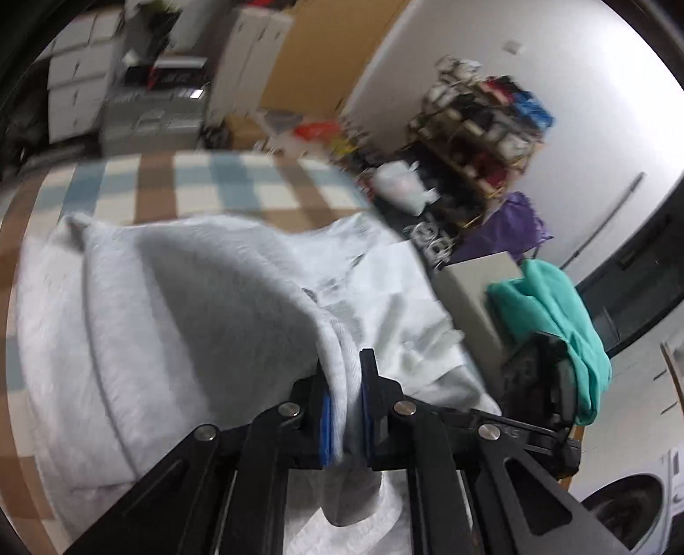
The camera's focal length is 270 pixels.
### The grey sweatshirt at (178, 315) or the checked bed at (178, 187), farther from camera?
The checked bed

### How far is the spot at (457, 98) from where the picture was taken? No need to be exact.
Around 38 inches

### distance camera the spot at (530, 111)
No need to be exact.
Around 30 inches

### Tell me how far into the scene the spot at (438, 90) sits, measured from the camera. No need to be exact.
Around 40 inches

### Give me the depth of the spot at (198, 161). No need to be exact.
Around 13 inches

